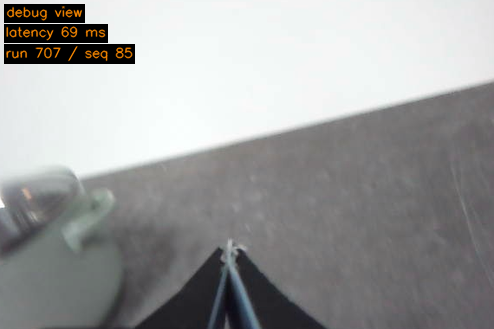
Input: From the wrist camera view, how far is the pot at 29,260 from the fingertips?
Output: 26.0 cm
